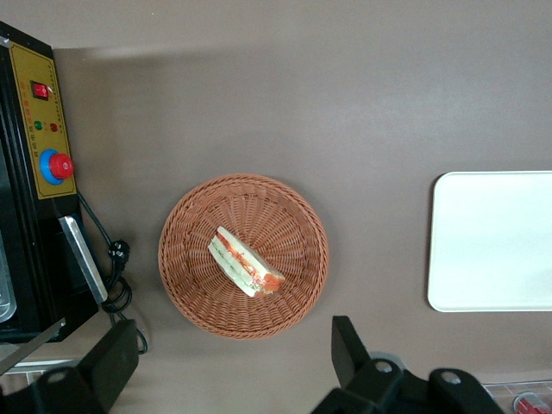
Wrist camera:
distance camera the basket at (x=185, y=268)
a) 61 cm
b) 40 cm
a
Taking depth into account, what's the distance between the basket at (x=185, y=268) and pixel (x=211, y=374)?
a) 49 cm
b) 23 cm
b
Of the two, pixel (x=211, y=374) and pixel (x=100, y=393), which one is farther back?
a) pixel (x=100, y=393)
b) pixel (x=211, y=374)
b
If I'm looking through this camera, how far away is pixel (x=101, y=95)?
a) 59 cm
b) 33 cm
a
